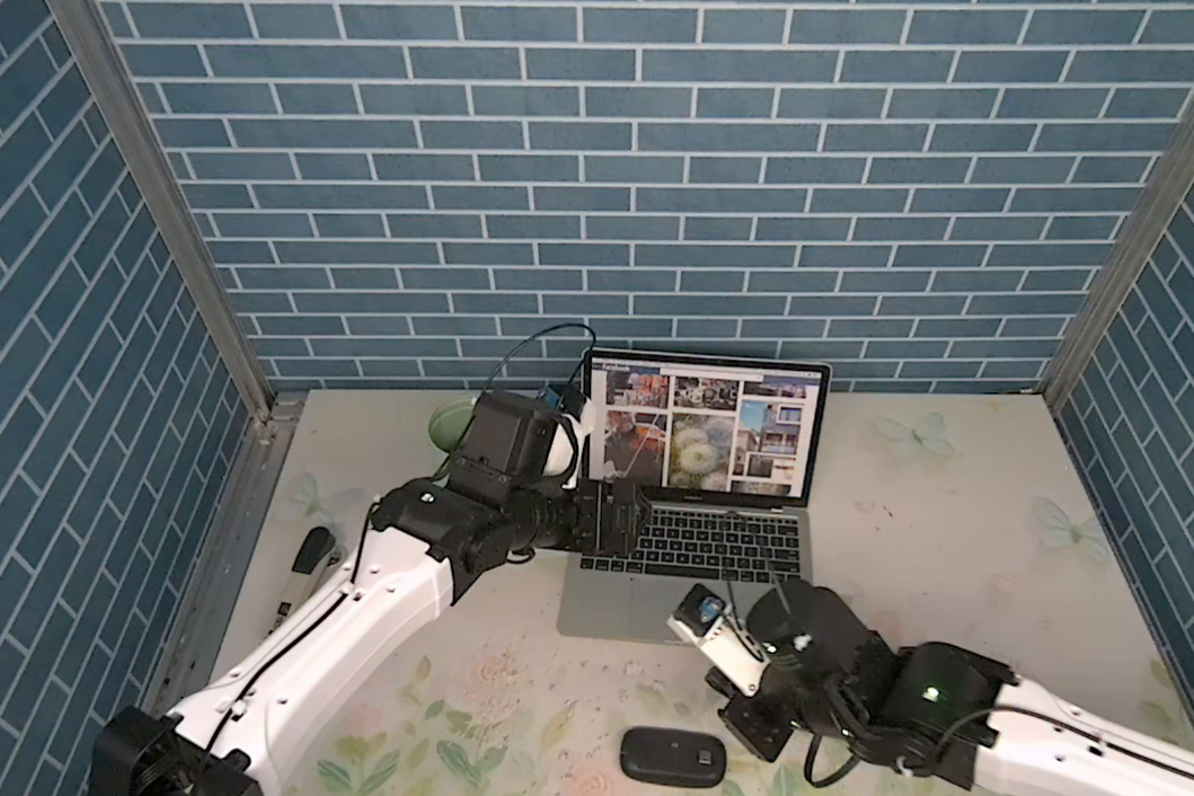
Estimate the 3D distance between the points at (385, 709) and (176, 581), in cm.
34.3
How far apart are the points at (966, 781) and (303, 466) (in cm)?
94.1
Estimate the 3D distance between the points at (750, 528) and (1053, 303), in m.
0.53
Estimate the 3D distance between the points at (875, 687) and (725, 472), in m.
0.53
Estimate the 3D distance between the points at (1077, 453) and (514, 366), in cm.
84.2
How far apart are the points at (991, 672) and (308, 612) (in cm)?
43.4
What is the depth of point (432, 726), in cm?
91.5
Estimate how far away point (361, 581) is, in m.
0.52
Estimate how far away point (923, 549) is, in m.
1.06
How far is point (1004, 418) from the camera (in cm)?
123.4
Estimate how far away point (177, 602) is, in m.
1.06
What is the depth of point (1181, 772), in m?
0.47
